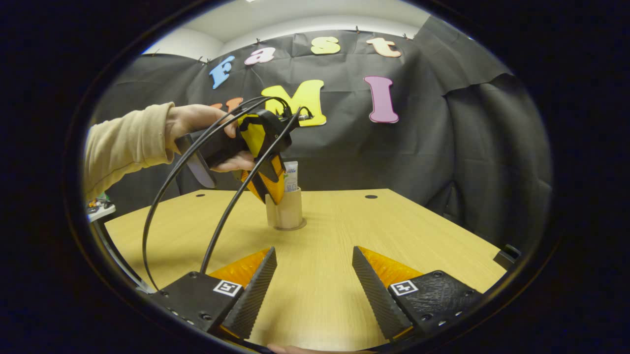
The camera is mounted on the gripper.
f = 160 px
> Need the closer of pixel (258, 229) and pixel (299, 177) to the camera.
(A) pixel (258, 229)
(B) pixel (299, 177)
A
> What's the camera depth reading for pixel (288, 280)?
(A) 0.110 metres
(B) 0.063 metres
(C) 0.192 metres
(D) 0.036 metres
C
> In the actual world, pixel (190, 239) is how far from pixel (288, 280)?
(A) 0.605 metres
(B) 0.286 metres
B
